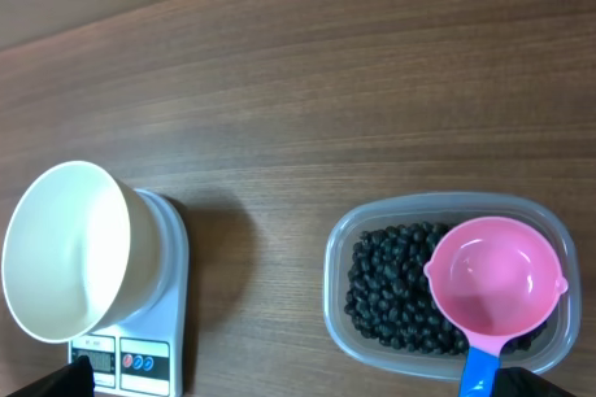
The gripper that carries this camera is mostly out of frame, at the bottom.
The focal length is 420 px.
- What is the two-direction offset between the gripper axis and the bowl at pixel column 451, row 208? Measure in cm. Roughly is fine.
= 10 right, 3 down
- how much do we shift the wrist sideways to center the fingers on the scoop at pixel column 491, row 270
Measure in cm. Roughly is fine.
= 13 right
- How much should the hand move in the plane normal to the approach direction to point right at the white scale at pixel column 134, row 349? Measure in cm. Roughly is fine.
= 17 left, 22 down
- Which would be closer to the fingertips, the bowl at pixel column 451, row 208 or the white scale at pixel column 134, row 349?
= bowl
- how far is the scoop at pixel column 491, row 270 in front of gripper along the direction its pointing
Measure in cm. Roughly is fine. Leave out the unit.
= 17
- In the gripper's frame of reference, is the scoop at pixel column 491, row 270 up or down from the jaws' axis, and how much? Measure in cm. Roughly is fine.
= 7 down
